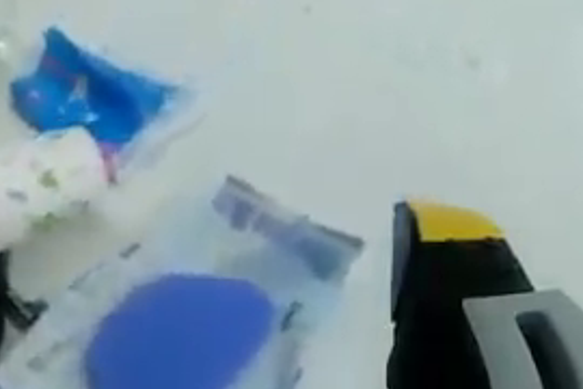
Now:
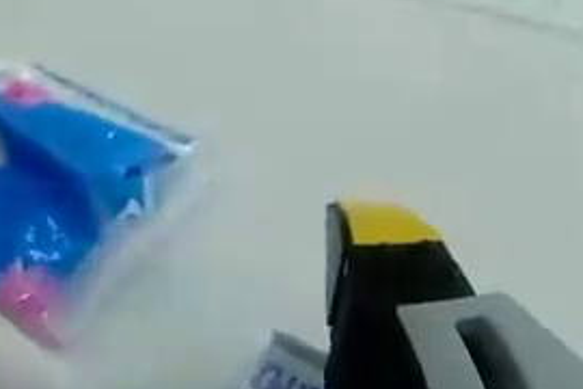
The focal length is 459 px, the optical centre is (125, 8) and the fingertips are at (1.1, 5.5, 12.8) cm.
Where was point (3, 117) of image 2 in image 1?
[93, 68]
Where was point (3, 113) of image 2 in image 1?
[94, 66]
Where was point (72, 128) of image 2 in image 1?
[131, 78]
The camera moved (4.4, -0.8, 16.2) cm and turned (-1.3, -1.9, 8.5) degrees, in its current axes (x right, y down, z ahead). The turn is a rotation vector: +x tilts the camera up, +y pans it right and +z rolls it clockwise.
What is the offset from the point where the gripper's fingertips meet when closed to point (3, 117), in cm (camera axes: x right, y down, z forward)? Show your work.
Match in image 1: (93, 68)
Lens distortion: small
With the camera's turn undone = (93, 68) rotated by (1.3, 1.9, -8.5) degrees = (117, 60)
Disparity in x = 117 - 3 = 114 px
Pixels from centre = 117 - 125 = -8 px
Depth = (focal length · move right - pixels from centre · move ahead) / disparity = (459 · 4.4 - (-8) · 16.2) / 114 = (2019.6 - (-129.6)) / 114 = 2149.2 / 114 = 18.9 cm
Right of the camera ≈ -5.3 cm
Down from the camera ≈ 4.7 cm
From the fingertips = (right, down, depth) - fingertips = (-5.3, 4.7, 18.9) - (1.1, 5.5, 12.8) = (-6.4, -0.8, 6.1) cm
If I closed now, would that point be between the fingertips? no
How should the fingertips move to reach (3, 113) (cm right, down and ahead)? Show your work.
Match in image 1: (94, 66)
Lens distortion: small
With the camera's turn undone = (94, 66) rotated by (1.3, 1.9, -8.5) degrees = (117, 58)
Disparity in x = 117 - 3 = 114 px
Pixels from centre = 117 - 125 = -8 px
Depth = (focal length · move right - pixels from centre · move ahead) / disparity = (459 · 4.4 - (-8) · 16.2) / 114 = (2019.6 - (-129.6)) / 114 = 2149.2 / 114 = 18.9 cm
Right of the camera ≈ -5.3 cm
Down from the camera ≈ 4.5 cm
From the fingertips = (right, down, depth) - fingertips = (-5.3, 4.5, 18.9) - (1.1, 5.5, 12.8) = (-6.4, -1.0, 6.1) cm
If I closed now, would that point be between the fingertips? no
